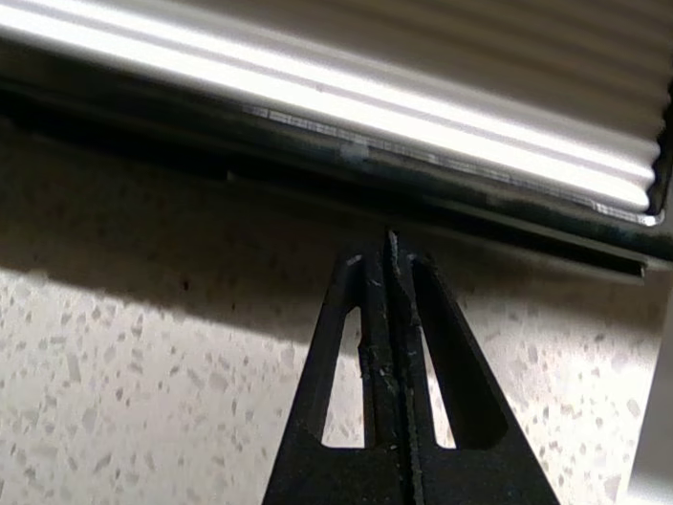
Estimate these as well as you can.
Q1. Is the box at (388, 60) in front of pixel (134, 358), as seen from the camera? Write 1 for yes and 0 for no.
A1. 1

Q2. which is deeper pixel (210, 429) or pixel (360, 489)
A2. pixel (210, 429)

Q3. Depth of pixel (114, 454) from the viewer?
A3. about 168 millimeters

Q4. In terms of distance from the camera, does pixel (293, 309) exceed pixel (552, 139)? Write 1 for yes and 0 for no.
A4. 1

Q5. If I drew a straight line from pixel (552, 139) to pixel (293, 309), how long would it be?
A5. about 88 millimeters

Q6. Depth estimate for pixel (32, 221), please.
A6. about 171 millimeters

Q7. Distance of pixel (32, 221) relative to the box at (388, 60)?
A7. about 112 millimeters

